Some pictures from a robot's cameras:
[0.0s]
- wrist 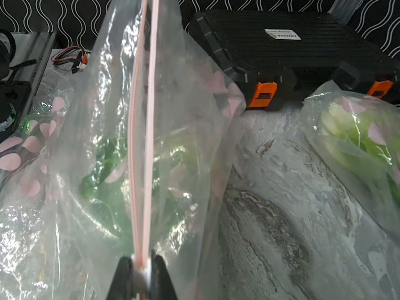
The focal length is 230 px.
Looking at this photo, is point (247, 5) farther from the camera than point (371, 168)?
yes
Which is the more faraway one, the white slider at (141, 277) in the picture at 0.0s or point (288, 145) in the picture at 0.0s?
point (288, 145) in the picture at 0.0s
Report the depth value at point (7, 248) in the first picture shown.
around 0.223 m
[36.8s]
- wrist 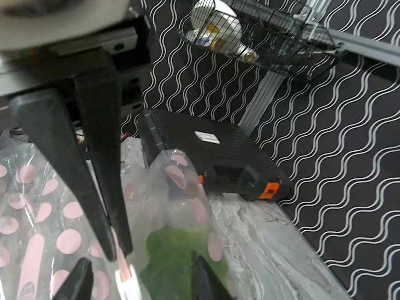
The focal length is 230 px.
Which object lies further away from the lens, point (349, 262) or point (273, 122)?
point (273, 122)
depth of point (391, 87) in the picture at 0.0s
around 0.519 m
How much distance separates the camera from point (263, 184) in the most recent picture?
around 0.622 m
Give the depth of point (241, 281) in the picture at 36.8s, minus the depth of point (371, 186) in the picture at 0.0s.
0.092 m
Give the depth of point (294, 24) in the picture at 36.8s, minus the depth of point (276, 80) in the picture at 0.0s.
0.233 m
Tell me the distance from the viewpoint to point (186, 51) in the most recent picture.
around 0.635 m
